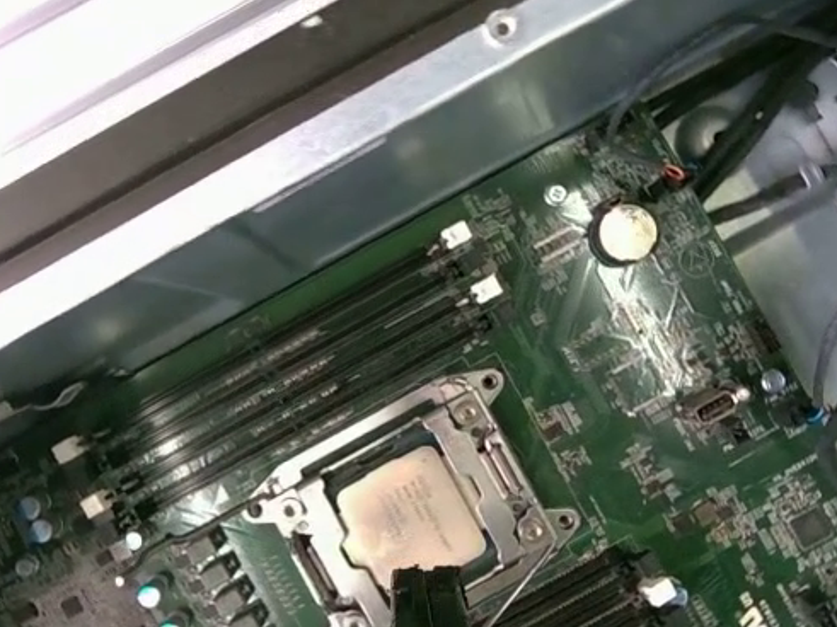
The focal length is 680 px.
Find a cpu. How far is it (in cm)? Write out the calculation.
Pixel: (408, 508)
Opposite edges: (346, 553), (460, 496)
Apparent span = sqrt((460 - 346)**2 + (553 - 496)**2) = 127 px
Actual span ~ 4.4 cm
Distance = focal length * actual span / apparent span = 680 * 4.4 / 127 = 23.6 cm
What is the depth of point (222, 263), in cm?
16.3
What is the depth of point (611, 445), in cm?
23.7
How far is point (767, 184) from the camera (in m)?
0.25
